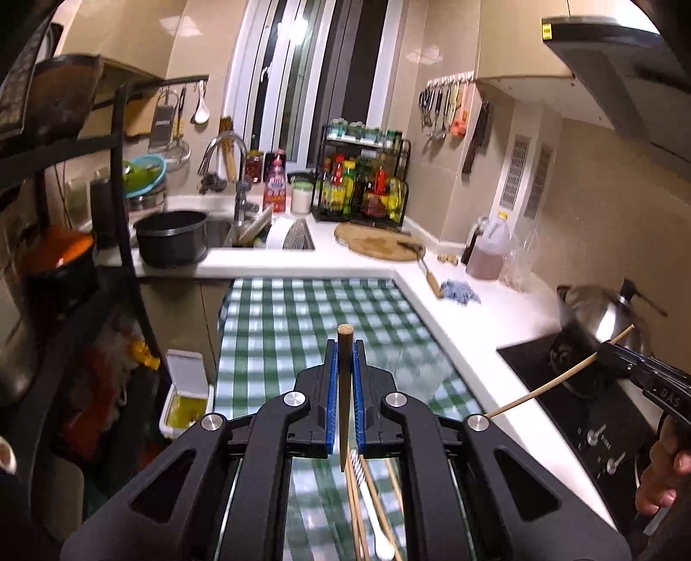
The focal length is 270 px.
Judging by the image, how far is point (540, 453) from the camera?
0.938 ft

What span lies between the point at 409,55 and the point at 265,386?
1483 millimetres

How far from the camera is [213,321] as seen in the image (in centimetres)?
77.2

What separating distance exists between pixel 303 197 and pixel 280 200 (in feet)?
0.34

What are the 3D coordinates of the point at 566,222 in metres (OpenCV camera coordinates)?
(0.817, -0.214, 0.717)

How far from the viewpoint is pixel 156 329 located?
72.7cm

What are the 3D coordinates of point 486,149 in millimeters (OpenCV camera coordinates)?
(521, -487, 797)

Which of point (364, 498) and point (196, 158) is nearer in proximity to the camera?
point (364, 498)

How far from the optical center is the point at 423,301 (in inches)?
26.56

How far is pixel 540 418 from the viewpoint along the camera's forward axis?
35.5cm

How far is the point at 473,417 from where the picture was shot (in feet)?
0.22

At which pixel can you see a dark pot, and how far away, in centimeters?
(170, 237), 54.1 centimeters

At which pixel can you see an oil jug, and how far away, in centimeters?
(488, 250), 81.2 centimeters

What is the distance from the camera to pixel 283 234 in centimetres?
84.8

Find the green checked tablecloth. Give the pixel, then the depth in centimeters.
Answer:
(293, 315), 63.0 centimeters

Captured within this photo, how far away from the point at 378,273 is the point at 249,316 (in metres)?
0.42

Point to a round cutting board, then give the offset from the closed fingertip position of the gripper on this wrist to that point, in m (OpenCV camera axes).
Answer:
(375, 242), offset (0.109, -0.174, 0.827)

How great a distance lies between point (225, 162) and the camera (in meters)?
1.08

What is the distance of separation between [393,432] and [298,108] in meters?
1.37

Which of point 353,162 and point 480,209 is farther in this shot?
point 353,162

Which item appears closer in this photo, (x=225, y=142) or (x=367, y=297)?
(x=367, y=297)

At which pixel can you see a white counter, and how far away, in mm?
(466, 311), 665 mm

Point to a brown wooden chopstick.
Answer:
(344,389)
